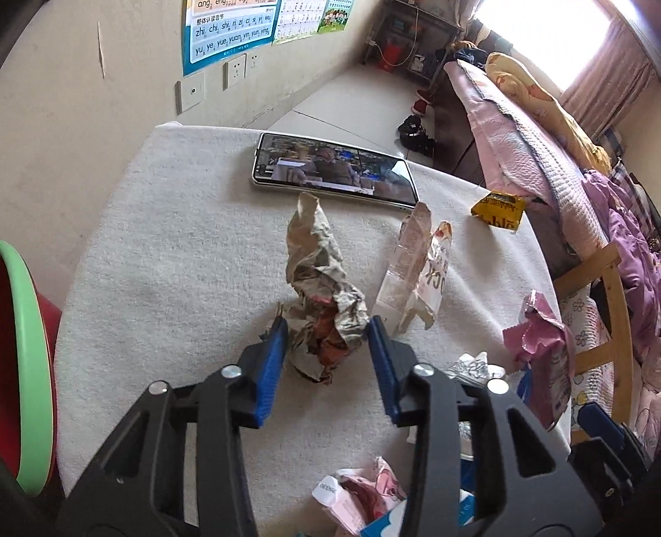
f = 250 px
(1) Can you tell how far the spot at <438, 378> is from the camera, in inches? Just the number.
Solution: 2.8
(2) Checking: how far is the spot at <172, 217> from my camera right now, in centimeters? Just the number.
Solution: 16.8
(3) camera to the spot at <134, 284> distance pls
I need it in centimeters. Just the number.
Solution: 13.7
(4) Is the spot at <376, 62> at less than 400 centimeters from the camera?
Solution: yep
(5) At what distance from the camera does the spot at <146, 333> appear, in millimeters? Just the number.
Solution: 126
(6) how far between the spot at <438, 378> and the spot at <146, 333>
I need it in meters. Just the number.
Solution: 0.162
